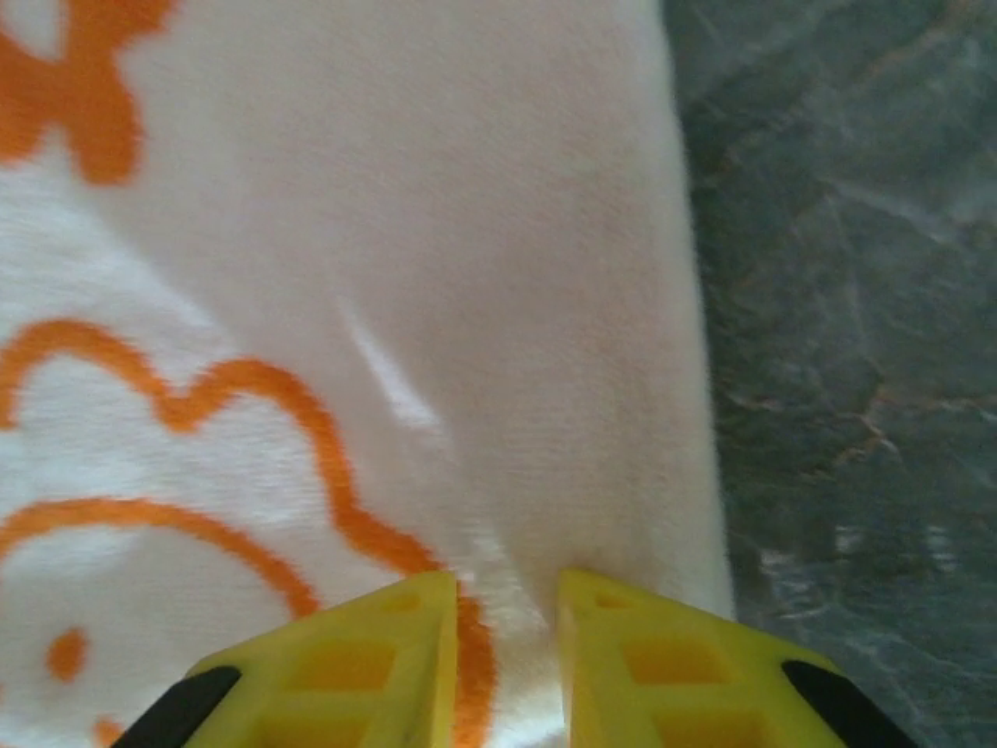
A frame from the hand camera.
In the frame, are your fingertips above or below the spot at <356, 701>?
above
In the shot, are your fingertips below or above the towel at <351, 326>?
below
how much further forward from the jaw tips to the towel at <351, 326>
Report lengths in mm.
approx. 24 millimetres
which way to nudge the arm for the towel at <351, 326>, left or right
left
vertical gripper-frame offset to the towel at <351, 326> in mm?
up by 35 millimetres
